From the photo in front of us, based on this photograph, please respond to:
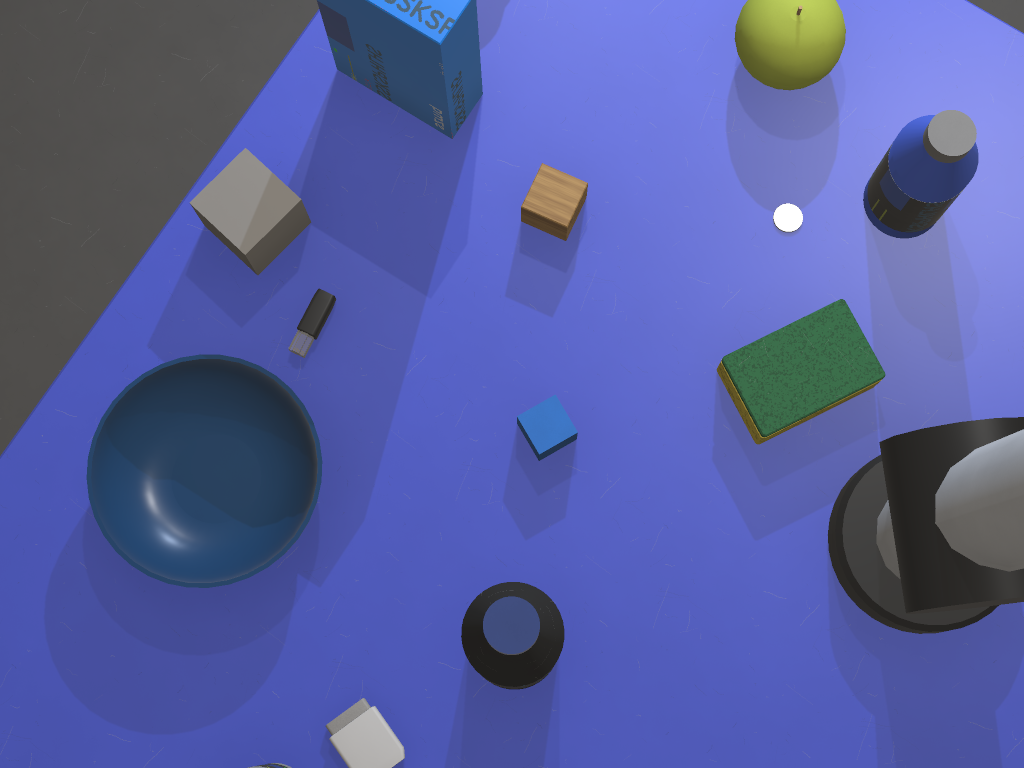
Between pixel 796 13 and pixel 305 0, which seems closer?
pixel 796 13

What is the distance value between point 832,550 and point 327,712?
348 mm

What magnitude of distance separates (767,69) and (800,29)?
0.04 meters

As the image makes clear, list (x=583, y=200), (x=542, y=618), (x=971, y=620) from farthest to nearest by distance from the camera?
(x=583, y=200), (x=971, y=620), (x=542, y=618)

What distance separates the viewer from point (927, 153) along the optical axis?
3.386ft

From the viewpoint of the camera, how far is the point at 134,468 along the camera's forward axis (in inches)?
43.59

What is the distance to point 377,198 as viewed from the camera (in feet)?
3.79

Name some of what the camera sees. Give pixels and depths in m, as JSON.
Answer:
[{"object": "block", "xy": [554, 202], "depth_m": 1.118}, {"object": "cube", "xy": [251, 211], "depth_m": 1.099}]

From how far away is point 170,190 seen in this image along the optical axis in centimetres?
212.4

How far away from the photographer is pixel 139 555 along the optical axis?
3.533 ft

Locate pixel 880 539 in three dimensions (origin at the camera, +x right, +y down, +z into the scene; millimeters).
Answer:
(236, 99, 1058)

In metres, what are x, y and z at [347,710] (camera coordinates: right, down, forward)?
(-0.107, 0.213, 1.077)

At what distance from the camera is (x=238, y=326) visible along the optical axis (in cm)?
113.8

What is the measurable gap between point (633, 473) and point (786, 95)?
0.955ft

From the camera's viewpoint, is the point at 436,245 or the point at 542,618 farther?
the point at 436,245

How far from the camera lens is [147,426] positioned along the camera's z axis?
111.0cm

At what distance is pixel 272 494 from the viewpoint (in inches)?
43.72

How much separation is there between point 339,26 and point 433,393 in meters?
0.25
